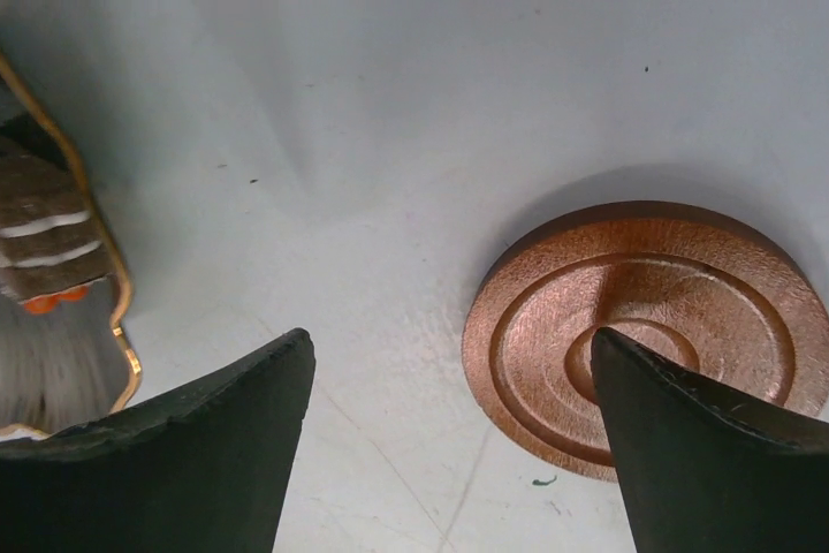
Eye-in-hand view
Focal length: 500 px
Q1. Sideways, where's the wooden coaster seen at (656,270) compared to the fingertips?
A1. Right by 2.3 in.

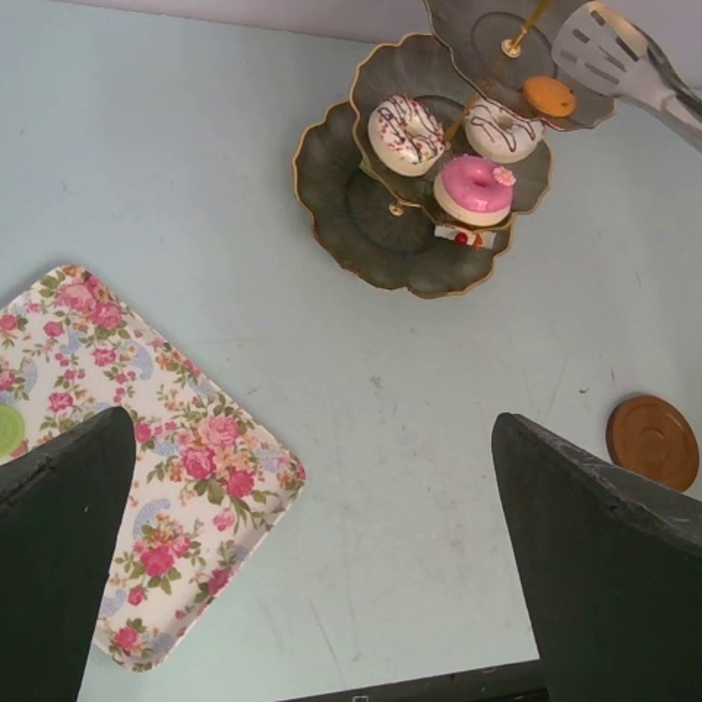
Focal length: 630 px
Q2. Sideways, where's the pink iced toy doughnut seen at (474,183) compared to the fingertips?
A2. Right by 5.4 in.

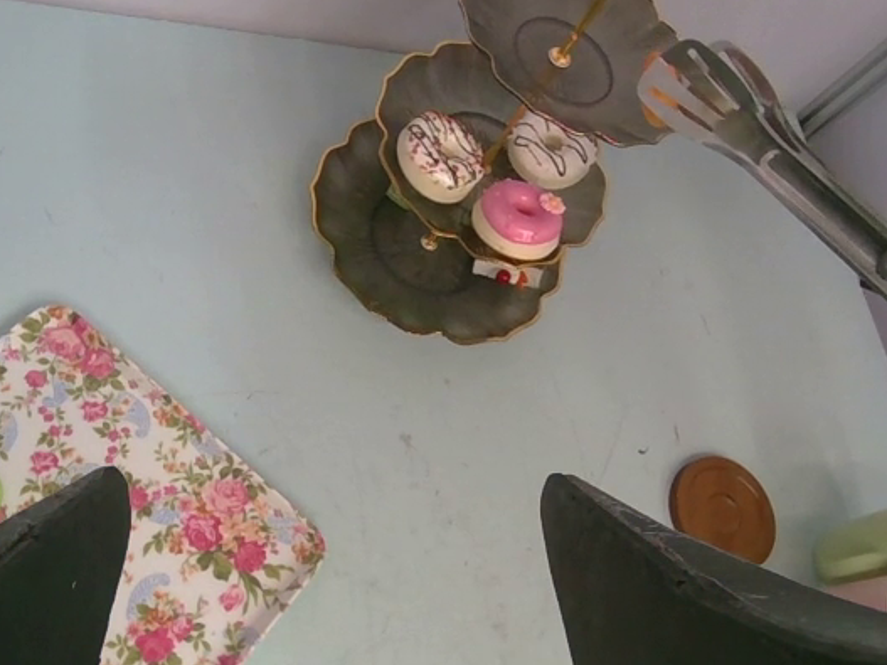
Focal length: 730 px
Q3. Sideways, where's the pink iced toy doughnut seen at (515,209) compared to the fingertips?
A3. Right by 5.3 in.

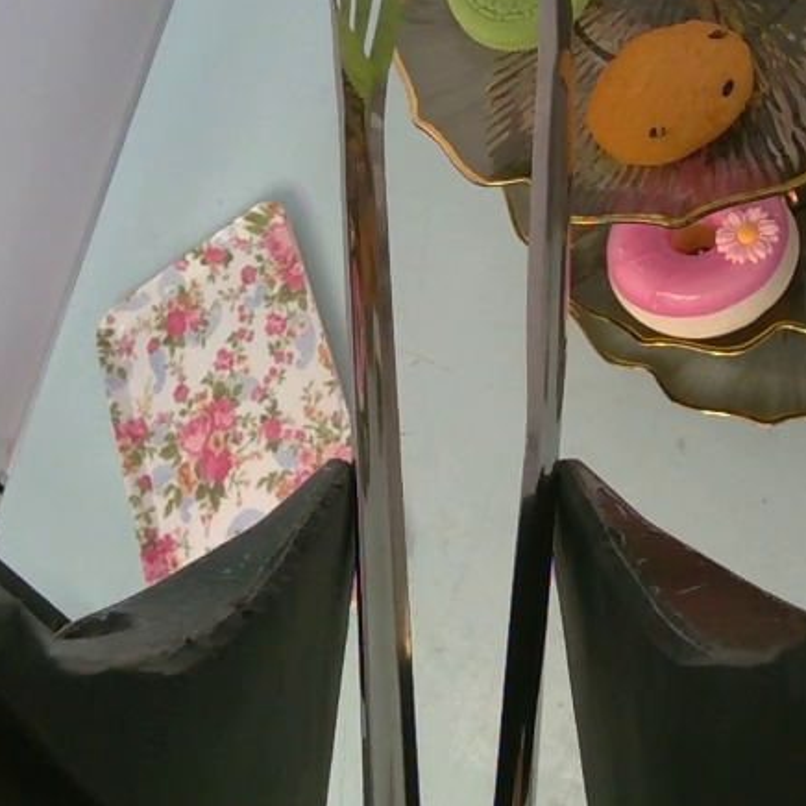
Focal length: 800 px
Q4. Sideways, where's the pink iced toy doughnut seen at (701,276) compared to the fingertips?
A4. Right by 3.5 in.

